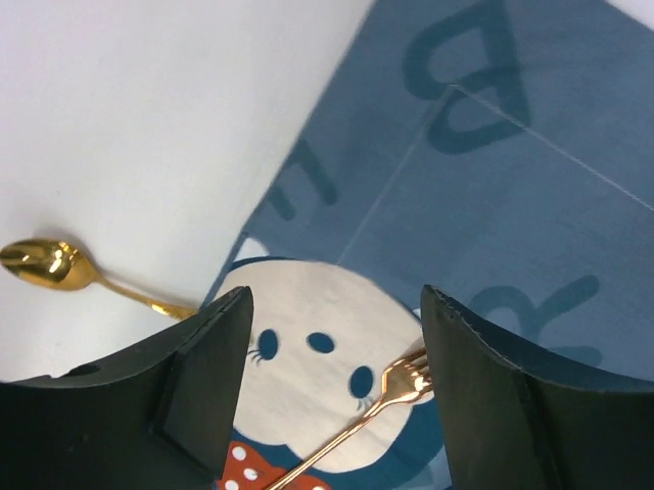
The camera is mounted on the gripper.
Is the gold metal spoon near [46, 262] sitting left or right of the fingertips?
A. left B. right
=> A
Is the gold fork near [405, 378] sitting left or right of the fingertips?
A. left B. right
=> B
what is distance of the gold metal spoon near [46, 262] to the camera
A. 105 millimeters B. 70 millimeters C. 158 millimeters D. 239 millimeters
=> D
